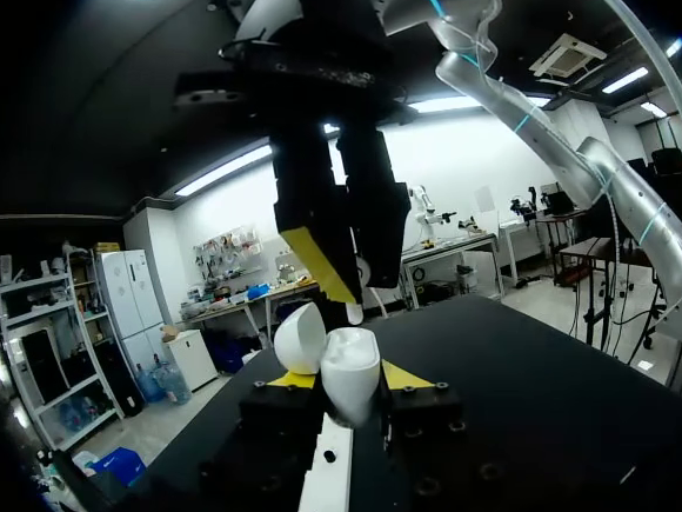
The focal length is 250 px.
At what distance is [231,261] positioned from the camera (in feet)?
10.871

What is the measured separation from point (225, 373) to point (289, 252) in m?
1.762

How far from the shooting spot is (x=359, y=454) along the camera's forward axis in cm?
21.4

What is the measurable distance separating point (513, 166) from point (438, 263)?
189.9 centimetres

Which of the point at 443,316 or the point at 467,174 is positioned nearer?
the point at 443,316

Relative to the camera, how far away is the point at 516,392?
214 mm

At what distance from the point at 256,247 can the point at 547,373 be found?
11.084ft

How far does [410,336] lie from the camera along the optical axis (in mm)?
513

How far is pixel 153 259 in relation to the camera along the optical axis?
2855 mm

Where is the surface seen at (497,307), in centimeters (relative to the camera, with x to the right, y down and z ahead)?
(36.1, 11.6, 48.1)

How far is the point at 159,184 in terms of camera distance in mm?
2997

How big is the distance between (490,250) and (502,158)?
1.701 metres

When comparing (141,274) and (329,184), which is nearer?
(329,184)

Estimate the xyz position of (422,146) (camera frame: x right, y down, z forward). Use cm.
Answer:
(106.4, -147.2, 295.4)

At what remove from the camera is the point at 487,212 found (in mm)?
2452

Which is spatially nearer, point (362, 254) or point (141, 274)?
point (362, 254)

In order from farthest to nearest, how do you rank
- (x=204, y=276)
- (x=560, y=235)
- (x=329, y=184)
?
1. (x=204, y=276)
2. (x=560, y=235)
3. (x=329, y=184)

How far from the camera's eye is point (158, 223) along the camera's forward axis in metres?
3.083

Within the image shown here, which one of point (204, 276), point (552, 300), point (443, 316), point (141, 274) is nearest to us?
point (443, 316)

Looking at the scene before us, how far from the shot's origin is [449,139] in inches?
114.28

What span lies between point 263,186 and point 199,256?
4.825 ft

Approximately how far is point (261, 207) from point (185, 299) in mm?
1845

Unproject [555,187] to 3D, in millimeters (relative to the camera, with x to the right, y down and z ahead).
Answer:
(3248, -1116, 2632)
